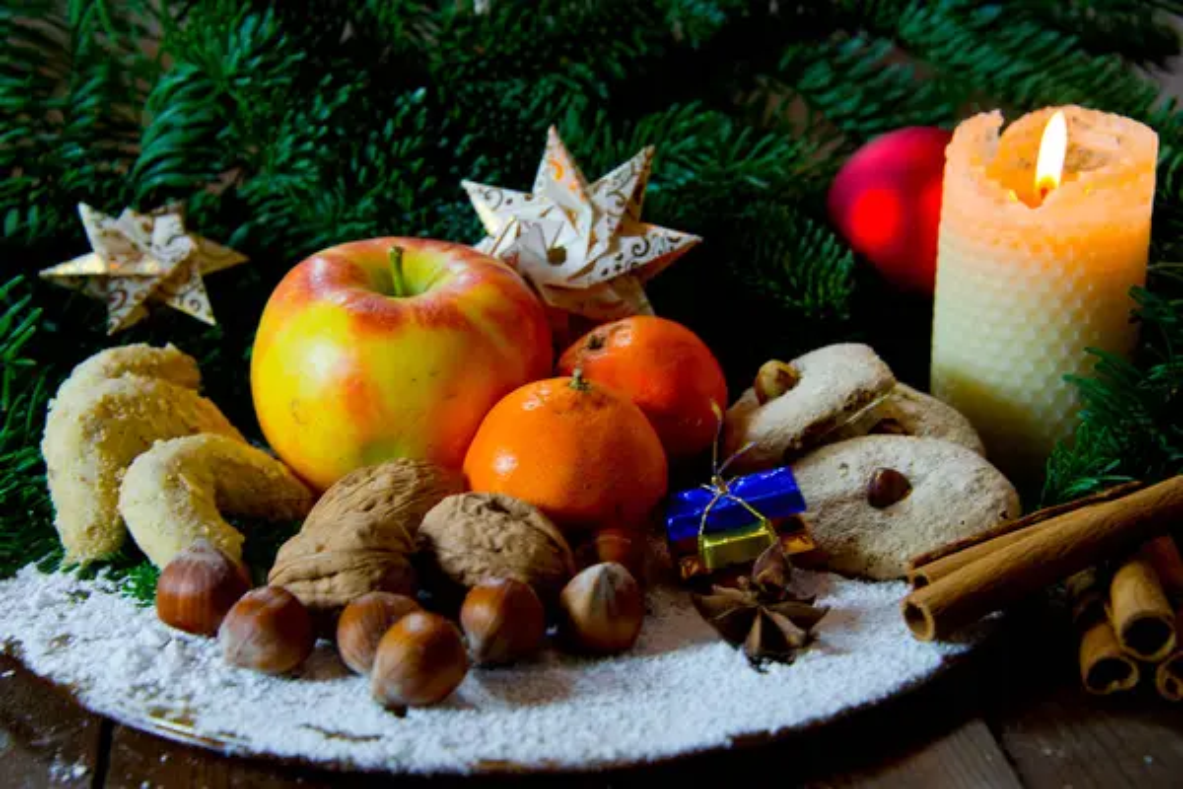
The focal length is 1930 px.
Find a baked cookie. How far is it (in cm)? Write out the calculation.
Location: (898, 502)
Edges: (807, 509), (1014, 490)
Size in pixels = sqrt((1014 - 807)^2 + (509 - 490)^2) = 208 px
True size ≈ 5.4 cm
Depth = focal length * true size / size in pixels = 1930 * 5.4 / 208 = 50.1 cm
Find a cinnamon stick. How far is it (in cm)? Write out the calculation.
Location: (1024, 523)
Edges: (909, 563), (1144, 484)
Size in pixels = sqrt((1144 - 909)^2 + (563 - 484)^2) = 248 px
True size ≈ 6.2 cm
Depth = focal length * true size / size in pixels = 1930 * 6.2 / 248 = 48.2 cm
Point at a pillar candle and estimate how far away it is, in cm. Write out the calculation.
Location: (1038, 273)
Edges: (998, 466), (1073, 107)
Size in pixels = sqrt((1073 - 998)^2 + (466 - 107)^2) = 367 px
True size ≈ 10.2 cm
Depth = focal length * true size / size in pixels = 1930 * 10.2 / 367 = 53.6 cm
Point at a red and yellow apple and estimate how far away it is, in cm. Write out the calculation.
Location: (389, 356)
Edges: (255, 403), (539, 304)
Size in pixels = sqrt((539 - 255)^2 + (403 - 304)^2) = 301 px
True size ≈ 8.2 cm
Depth = focal length * true size / size in pixels = 1930 * 8.2 / 301 = 52.6 cm
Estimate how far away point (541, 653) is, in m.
0.461
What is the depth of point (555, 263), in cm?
57.0
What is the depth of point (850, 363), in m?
0.527
